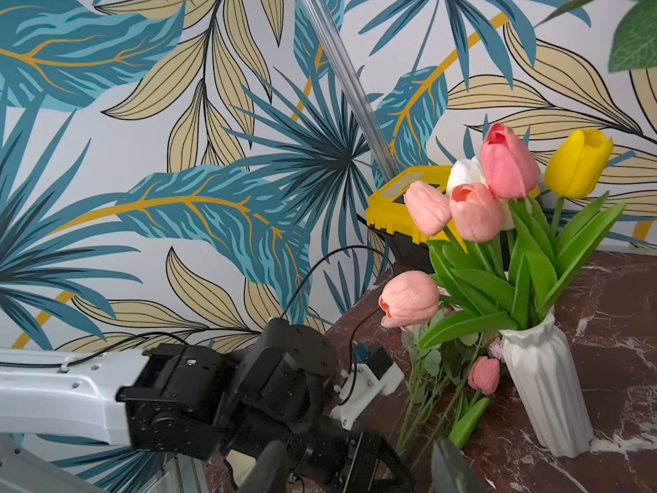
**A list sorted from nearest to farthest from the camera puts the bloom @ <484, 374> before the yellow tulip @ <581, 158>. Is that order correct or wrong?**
wrong

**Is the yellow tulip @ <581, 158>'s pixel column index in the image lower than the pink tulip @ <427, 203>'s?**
no

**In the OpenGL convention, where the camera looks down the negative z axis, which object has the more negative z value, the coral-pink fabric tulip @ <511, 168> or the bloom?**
the bloom

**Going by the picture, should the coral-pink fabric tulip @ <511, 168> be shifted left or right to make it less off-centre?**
left

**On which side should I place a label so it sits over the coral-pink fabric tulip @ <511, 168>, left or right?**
right

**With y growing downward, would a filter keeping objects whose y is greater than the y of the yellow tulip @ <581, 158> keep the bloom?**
yes

